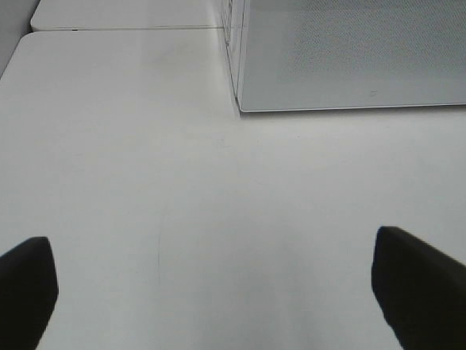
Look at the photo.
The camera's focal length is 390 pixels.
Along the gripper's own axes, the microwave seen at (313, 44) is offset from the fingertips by 0.127 m right, 0.028 m up and 0.380 m forward.
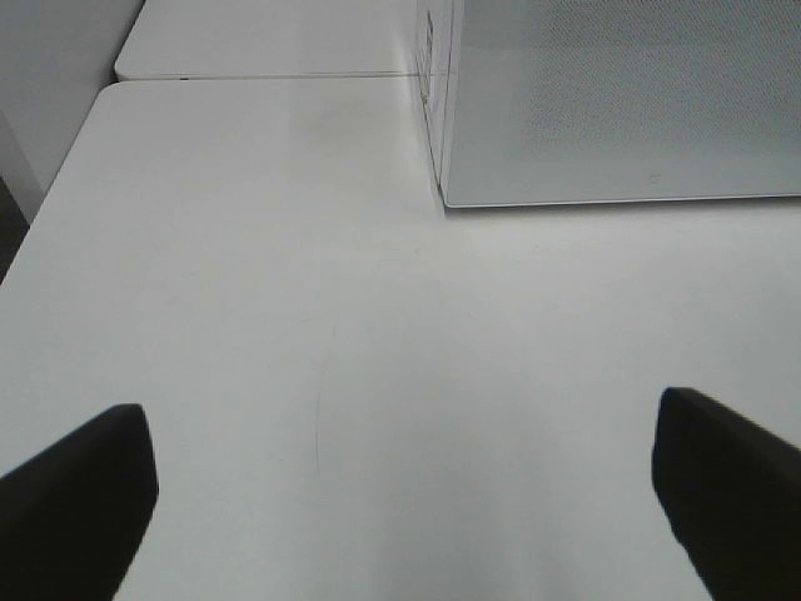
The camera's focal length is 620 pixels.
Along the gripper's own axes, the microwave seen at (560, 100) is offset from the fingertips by 0.127 m right, 0.028 m up and 0.380 m forward.
